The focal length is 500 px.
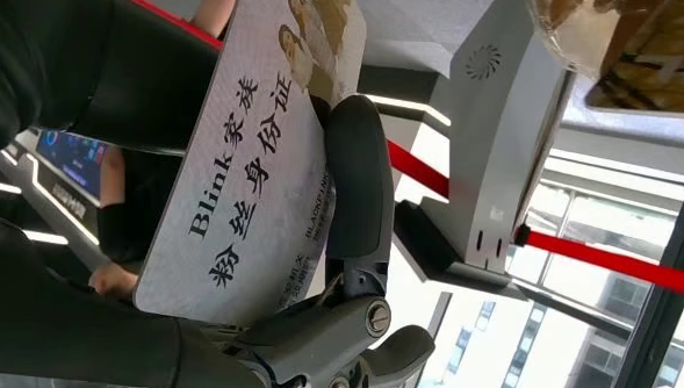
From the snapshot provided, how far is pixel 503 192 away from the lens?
4.250 ft

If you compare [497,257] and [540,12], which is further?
[497,257]

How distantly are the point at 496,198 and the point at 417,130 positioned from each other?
7.389ft

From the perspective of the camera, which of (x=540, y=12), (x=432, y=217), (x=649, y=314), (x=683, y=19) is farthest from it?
(x=649, y=314)

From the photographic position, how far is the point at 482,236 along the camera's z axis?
1.248 m

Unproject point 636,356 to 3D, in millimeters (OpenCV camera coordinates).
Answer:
(1904, 1048, 3175)

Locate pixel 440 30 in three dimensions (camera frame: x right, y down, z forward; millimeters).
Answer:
(520, -858, 2676)

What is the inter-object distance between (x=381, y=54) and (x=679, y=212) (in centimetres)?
228.0

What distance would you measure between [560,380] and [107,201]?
3.321 metres

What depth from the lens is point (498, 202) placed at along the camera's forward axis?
1.284m

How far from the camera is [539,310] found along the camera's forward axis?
389.2cm

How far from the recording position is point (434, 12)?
2.483m

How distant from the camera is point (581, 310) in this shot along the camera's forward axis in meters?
3.673

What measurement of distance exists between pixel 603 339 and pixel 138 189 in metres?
3.260

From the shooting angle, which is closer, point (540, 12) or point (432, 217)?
point (540, 12)

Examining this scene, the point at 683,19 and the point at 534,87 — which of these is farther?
the point at 534,87

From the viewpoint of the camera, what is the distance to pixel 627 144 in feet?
11.380

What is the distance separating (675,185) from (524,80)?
2.926m

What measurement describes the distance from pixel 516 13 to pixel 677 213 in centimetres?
297.6

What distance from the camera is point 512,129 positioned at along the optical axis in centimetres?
127.0

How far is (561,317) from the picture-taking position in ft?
12.364

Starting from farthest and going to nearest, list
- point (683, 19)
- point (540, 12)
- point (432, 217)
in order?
point (432, 217) > point (540, 12) > point (683, 19)

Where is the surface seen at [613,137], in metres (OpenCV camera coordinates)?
(1.913, -0.394, 3.537)
